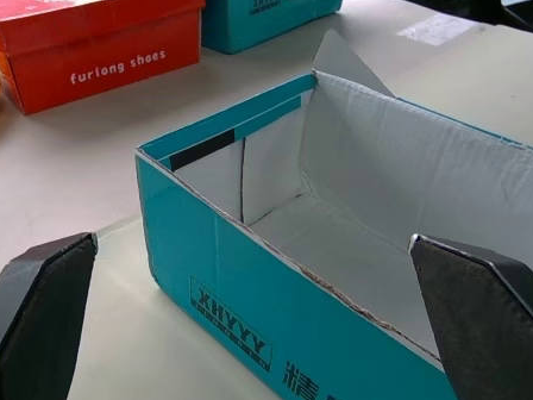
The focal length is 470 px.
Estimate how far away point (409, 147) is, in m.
0.25
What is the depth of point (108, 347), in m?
0.24
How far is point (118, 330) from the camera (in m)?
0.25
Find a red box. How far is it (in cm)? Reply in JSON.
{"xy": [81, 29], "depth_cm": 41.6}
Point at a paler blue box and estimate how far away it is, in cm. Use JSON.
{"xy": [284, 202], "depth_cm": 31.7}
